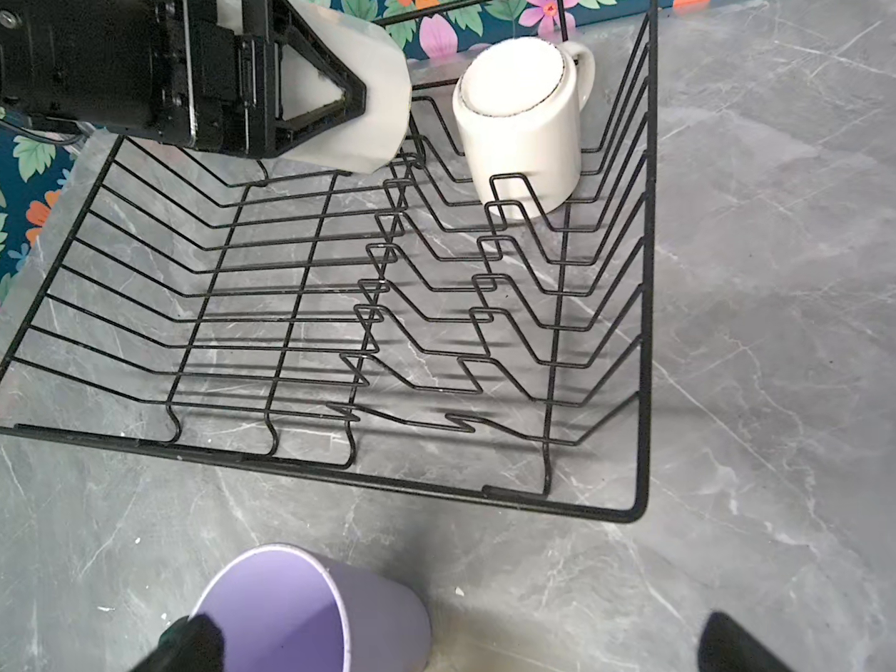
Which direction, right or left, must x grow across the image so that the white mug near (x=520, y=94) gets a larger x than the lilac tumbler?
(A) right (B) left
(A) right

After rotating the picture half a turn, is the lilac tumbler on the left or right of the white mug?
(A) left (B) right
(B) right

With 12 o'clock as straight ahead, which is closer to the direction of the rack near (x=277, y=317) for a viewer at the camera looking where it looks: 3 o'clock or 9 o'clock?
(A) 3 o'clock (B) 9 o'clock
(B) 9 o'clock

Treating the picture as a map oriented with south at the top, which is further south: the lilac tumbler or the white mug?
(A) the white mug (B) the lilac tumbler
(A) the white mug

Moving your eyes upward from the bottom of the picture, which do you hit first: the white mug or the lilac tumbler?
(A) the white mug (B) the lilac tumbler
(B) the lilac tumbler

